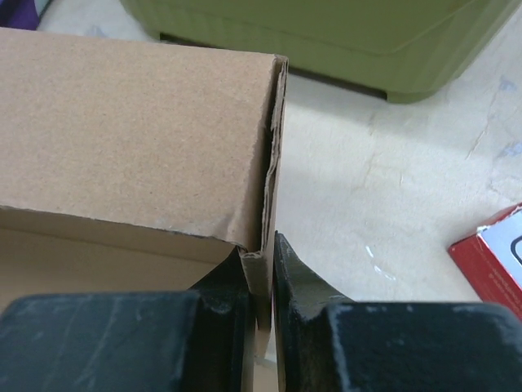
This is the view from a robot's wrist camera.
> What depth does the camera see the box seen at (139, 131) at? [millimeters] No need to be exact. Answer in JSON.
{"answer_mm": 77}
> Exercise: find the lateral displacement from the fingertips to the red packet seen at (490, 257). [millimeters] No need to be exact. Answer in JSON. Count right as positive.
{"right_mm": 145}
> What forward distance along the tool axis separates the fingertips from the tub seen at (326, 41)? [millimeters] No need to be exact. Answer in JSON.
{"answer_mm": 170}
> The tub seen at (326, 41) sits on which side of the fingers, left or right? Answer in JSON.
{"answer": "right"}
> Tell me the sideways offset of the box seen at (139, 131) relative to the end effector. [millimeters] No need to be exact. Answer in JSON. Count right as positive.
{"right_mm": -30}
